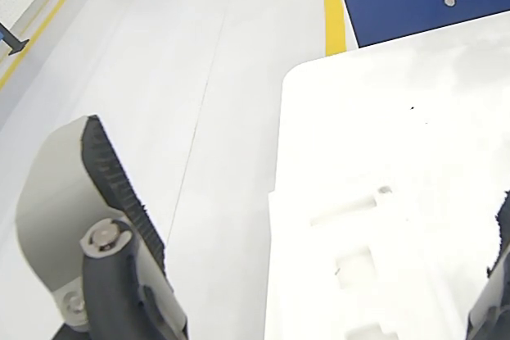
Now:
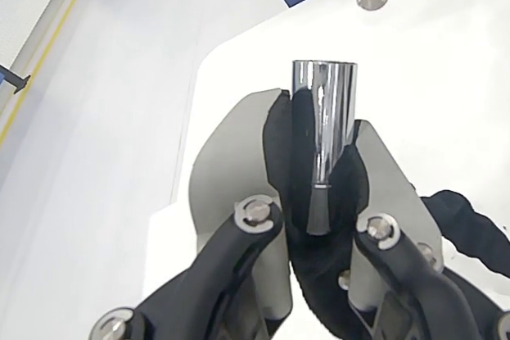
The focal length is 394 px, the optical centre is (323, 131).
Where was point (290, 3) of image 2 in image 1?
[361, 42]
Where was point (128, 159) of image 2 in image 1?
[136, 141]
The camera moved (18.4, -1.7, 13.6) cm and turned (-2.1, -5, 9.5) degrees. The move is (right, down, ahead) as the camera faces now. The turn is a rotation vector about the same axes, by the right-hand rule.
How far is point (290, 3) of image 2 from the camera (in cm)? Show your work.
Match in image 1: (361, 42)
Lens distortion: small
With the camera's turn undone = (361, 42) rotated by (2.1, 5, -9.5) degrees = (380, 18)
Disparity in x = 380 - 290 = 90 px
Pixels from centre = 380 - 323 = 57 px
Depth = (focal length · move right - pixels from centre · move ahead) / disparity = (394 · 18.4 - 57 · 13.6) / 90 = (7249.6 - 775.2) / 90 = 6474.4 / 90 = 71.9 cm
